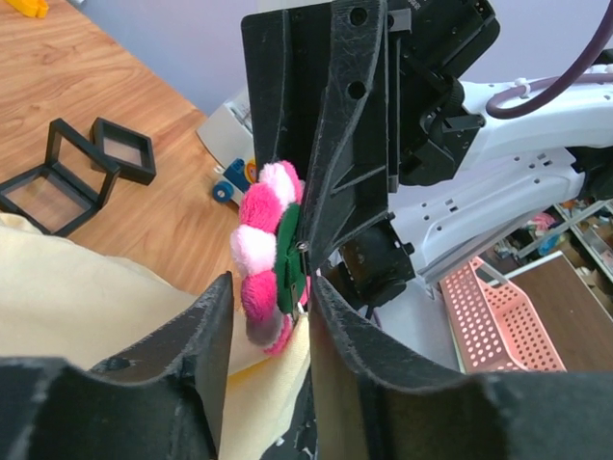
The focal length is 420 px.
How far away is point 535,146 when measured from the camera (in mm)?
384

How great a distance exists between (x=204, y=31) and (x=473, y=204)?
0.517 m

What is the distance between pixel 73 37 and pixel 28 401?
0.691 m

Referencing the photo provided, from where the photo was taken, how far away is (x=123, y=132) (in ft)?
1.597

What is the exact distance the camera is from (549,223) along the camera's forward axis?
15.683 ft

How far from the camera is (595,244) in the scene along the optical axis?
461.0 centimetres

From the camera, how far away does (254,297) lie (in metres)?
0.127

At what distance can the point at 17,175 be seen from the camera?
0.358 metres

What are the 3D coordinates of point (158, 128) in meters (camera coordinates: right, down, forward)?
(-0.210, -0.143, 0.575)

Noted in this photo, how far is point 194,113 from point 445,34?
0.490 m

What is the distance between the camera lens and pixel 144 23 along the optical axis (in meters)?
0.690

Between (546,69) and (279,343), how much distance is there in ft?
2.254

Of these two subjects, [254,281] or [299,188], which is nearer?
[254,281]

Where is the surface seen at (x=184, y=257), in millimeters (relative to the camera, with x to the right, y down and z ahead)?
(-135, 30, 450)

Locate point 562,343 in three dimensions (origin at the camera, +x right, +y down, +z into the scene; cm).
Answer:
(195.6, 87.5, 331.4)

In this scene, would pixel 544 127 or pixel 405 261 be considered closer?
pixel 544 127

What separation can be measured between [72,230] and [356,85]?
30.9 cm

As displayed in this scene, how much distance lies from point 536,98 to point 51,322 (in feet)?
1.238

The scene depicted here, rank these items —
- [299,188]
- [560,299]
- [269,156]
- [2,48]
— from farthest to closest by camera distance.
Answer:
[560,299]
[2,48]
[269,156]
[299,188]

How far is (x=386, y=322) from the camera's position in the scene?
656 millimetres

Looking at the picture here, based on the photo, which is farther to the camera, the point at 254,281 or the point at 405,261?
the point at 405,261

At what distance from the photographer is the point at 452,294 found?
843mm

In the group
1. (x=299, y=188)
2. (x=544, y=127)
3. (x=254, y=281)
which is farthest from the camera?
(x=544, y=127)
